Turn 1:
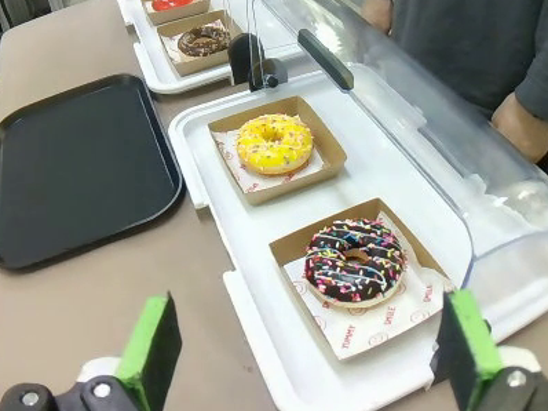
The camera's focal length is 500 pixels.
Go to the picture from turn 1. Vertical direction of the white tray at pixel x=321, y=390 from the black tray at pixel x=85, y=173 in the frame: down
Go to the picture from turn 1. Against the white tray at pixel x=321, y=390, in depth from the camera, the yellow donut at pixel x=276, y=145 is farther.
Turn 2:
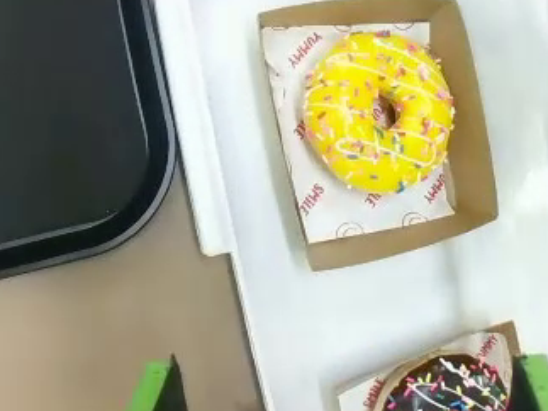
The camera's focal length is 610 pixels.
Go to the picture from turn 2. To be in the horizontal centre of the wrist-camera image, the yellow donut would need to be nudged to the left.
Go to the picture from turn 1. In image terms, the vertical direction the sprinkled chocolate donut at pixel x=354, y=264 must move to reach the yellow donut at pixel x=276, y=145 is up.
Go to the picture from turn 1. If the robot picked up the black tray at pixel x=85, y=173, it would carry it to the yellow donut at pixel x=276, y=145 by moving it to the right in the frame.
